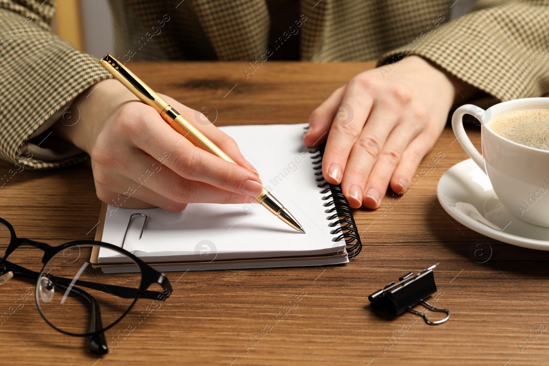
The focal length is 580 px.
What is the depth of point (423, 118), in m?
0.376
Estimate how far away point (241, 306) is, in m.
0.249
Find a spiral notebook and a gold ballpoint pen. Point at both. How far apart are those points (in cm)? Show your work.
Spiral notebook: at (243, 220), depth ≈ 29.3 cm
Gold ballpoint pen: at (188, 130), depth ≈ 29.2 cm
Offset across the image ≈ 5.3 cm
Depth offset = 29.3 − 29.2 = 0.1 cm
Distance = √(offset across the image² + depth offset²) = √(5.3² + 0.1²) = 5.3 cm
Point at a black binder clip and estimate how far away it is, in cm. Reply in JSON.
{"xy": [409, 296], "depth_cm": 24.7}
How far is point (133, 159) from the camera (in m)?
0.295
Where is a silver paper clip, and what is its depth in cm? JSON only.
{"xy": [130, 223], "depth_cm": 29.0}
